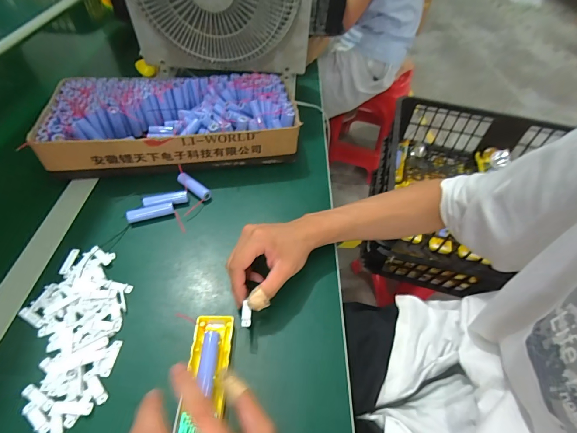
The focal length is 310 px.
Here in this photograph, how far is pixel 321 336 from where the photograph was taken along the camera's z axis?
37.9cm

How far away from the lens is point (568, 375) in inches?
10.19

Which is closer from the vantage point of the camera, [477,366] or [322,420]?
[322,420]

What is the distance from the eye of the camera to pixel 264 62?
26.72 inches

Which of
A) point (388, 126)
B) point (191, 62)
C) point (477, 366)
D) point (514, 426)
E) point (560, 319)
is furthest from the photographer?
point (388, 126)

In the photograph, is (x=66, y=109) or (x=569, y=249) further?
(x=66, y=109)

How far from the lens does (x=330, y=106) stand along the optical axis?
4.253 ft

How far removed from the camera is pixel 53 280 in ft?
1.310

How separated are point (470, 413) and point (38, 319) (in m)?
0.522

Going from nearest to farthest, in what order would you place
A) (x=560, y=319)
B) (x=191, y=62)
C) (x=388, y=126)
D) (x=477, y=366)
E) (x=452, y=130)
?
(x=560, y=319)
(x=477, y=366)
(x=191, y=62)
(x=452, y=130)
(x=388, y=126)

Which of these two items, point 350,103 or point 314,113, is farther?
point 350,103

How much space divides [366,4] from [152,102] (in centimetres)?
104.4

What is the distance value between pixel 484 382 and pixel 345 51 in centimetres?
119.5

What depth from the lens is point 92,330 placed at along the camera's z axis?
1.180ft

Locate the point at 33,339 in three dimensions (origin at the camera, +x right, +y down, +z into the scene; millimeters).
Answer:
(-293, 141, 354)

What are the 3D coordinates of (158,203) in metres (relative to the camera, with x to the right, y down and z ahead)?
(-0.201, -0.021, 0.478)

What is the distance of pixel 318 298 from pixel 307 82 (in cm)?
58.3

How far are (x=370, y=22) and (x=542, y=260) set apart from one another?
3.876 feet

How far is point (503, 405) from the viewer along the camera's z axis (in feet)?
1.075

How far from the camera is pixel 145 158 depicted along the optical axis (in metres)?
0.503

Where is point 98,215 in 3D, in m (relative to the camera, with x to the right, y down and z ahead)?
(-0.292, -0.001, 0.474)

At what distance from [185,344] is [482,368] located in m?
0.355

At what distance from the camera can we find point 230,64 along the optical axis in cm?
67.1
